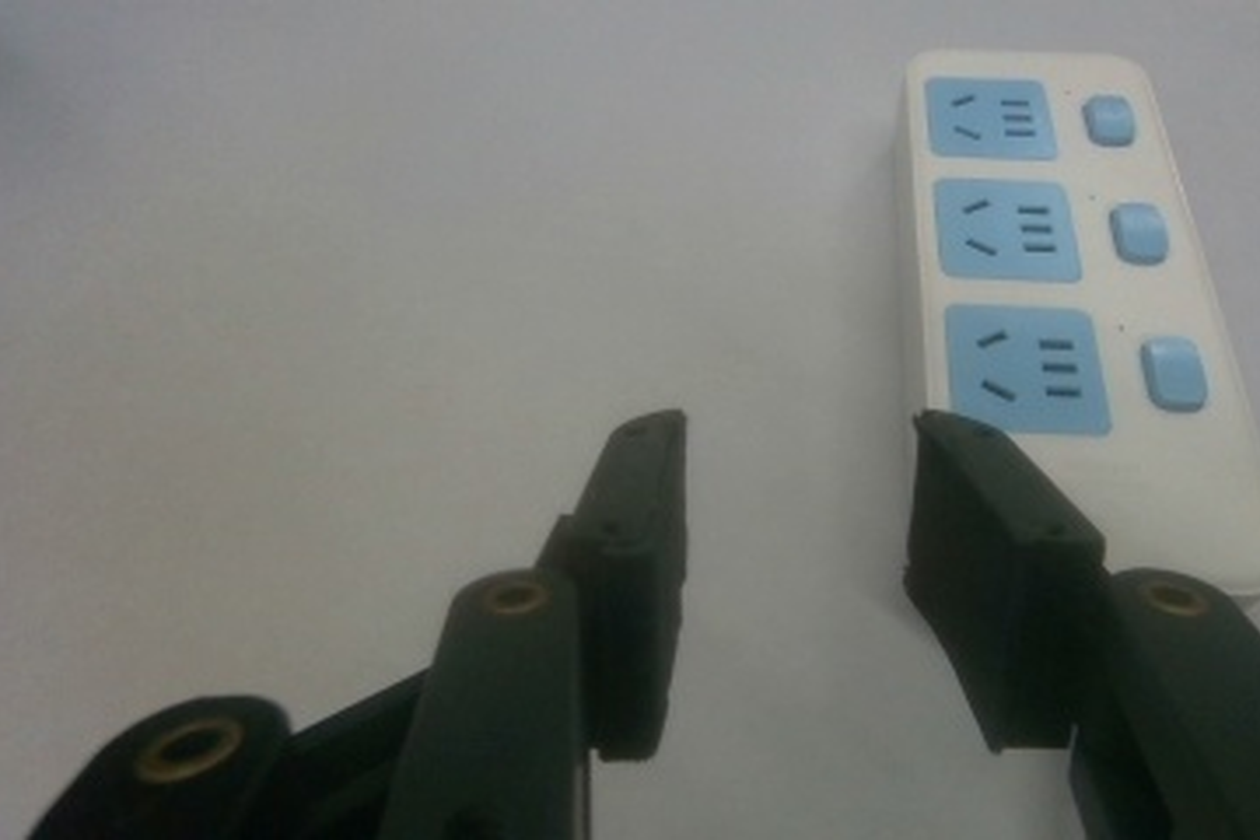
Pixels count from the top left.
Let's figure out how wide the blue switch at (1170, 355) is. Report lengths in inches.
About 0.5 in
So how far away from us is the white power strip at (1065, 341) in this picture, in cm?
About 17.2 cm
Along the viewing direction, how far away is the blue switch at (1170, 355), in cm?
About 16.8 cm
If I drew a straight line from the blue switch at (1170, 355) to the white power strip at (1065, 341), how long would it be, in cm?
About 2.2 cm
